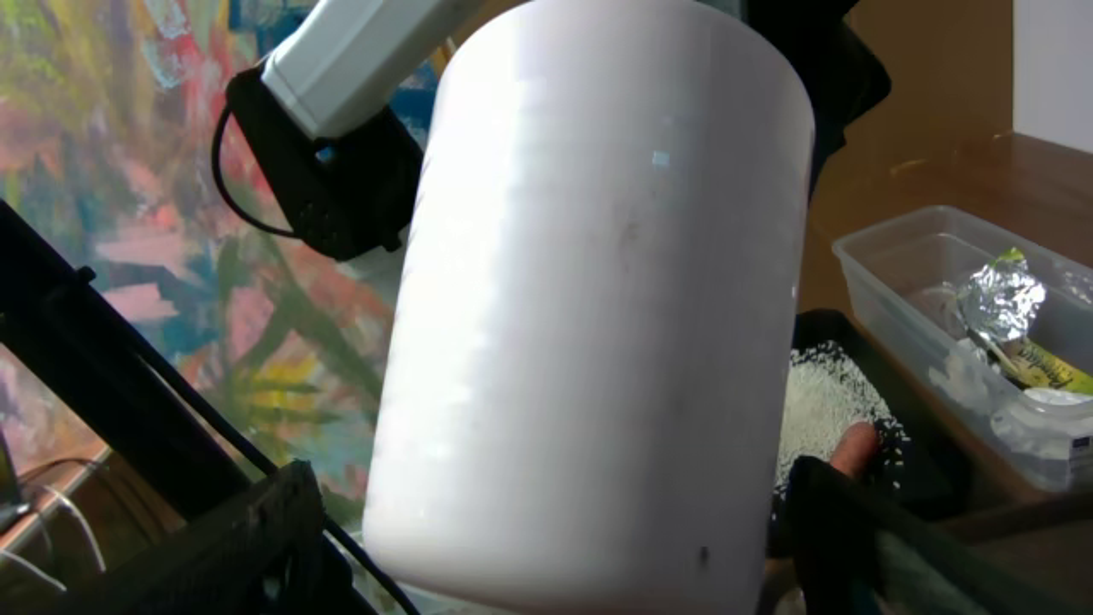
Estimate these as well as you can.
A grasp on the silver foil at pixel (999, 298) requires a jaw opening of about 7.2 centimeters.
